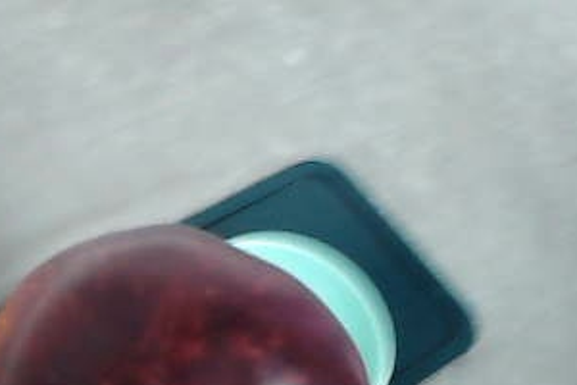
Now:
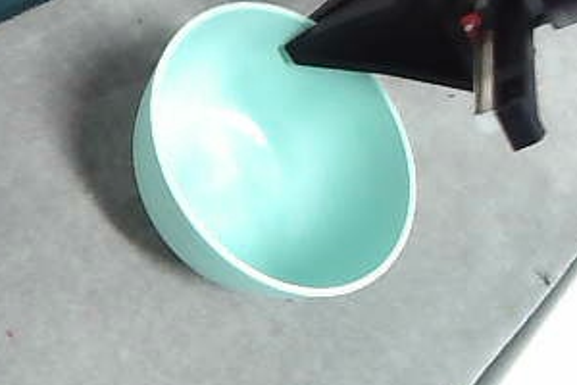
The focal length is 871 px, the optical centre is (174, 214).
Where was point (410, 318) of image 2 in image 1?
out of view
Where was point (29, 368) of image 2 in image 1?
out of view
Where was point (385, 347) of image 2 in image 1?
out of view
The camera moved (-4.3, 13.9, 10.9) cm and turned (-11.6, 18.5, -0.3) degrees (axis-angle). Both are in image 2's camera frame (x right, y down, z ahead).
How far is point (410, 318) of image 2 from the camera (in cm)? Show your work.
Match in image 1: out of view, so can't triangulate
Depth: about 40.4 cm
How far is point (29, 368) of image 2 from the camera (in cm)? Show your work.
Match in image 1: out of view, so can't triangulate
Depth: about 32.1 cm
